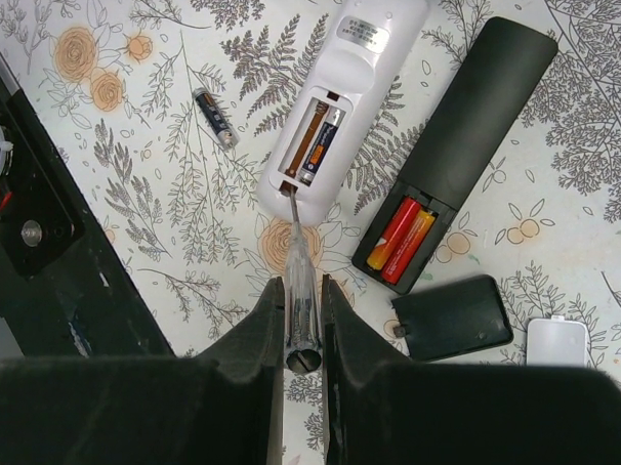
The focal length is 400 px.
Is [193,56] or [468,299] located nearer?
[468,299]

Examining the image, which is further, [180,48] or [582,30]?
[180,48]

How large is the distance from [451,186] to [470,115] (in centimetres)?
3.8

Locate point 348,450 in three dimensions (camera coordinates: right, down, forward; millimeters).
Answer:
(6, 34, 61)

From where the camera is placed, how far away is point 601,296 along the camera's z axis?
0.203 meters

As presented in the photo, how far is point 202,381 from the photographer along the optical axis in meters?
0.038

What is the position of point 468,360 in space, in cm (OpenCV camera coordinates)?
(8.8, 7.1, 22.1)

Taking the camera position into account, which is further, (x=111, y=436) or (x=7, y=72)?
(x=7, y=72)

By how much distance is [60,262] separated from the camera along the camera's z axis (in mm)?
306

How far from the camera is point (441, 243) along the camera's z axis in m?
0.225

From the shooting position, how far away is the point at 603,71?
0.200m

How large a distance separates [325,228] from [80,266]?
0.637 ft

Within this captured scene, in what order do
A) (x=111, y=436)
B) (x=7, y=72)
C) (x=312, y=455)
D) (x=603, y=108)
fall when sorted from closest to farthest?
(x=111, y=436) < (x=603, y=108) < (x=312, y=455) < (x=7, y=72)

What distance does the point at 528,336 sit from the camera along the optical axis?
0.212 m

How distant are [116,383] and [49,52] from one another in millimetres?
355

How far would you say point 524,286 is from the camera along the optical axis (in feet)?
0.699

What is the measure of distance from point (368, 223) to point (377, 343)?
153mm

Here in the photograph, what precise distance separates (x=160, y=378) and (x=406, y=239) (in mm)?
196

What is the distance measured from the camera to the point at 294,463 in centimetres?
25.4

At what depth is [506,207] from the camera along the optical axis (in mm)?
214

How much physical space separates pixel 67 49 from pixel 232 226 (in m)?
0.187

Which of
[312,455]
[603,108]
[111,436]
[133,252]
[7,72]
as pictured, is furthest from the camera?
[7,72]

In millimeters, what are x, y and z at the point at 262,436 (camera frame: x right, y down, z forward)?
(-7, 30, 58)
